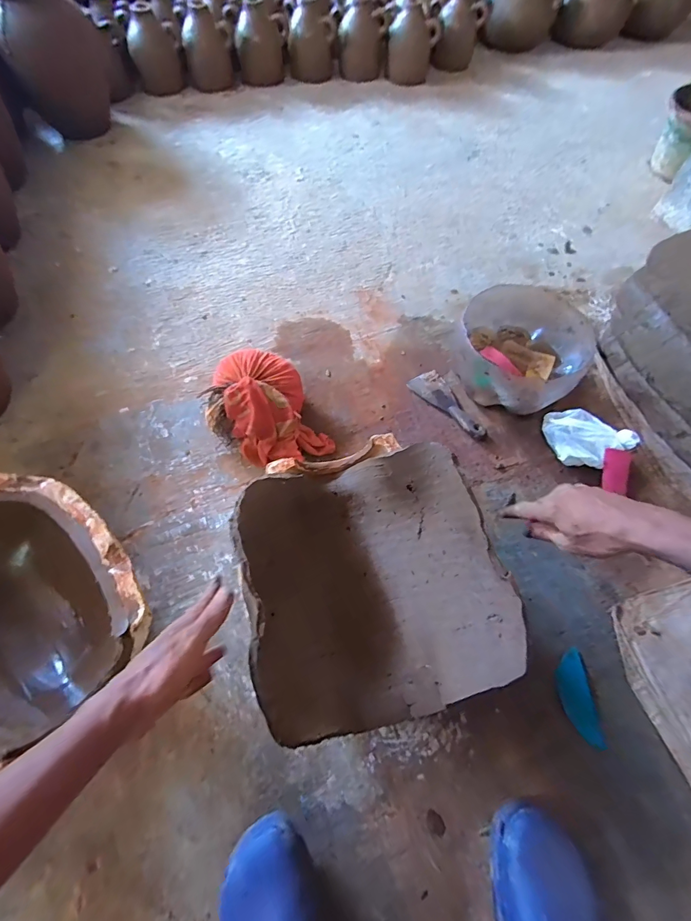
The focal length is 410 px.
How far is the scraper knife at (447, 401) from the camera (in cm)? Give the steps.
Opposite edges: (411, 379), (487, 436)
Physical size parallel to the image plane ≈ 18.6 cm
Apparent size = √((487 − 411)² + (436 − 379)²) = 95 px
Depth = focal length × physical size ÷ apparent size = 410 × 18.6 ÷ 95 = 80.3 cm
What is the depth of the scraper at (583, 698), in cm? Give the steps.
Opposite edges: (571, 647), (598, 749)
Physical size parallel to the image plane ≈ 14.8 cm
Apparent size = √((598 − 571)² + (749 − 647)²) = 106 px
Depth = focal length × physical size ÷ apparent size = 410 × 14.8 ÷ 106 = 57.2 cm
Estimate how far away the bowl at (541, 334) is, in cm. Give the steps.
Opposite edges: (455, 350), (596, 349)
Physical size parallel to the image plane ≈ 27.6 cm
Apparent size = √((596 − 455)² + (350 − 349)²) = 141 px
Depth = focal length × physical size ÷ apparent size = 410 × 27.6 ÷ 141 = 80.3 cm
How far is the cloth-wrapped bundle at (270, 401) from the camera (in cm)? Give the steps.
Opposite edges: (217, 435), (328, 436)
Physical size parallel to the image plane ≈ 19.7 cm
Apparent size = √((328 − 217)² + (436 − 435)²) = 111 px
Depth = focal length × physical size ÷ apparent size = 410 × 19.7 ÷ 111 = 72.8 cm
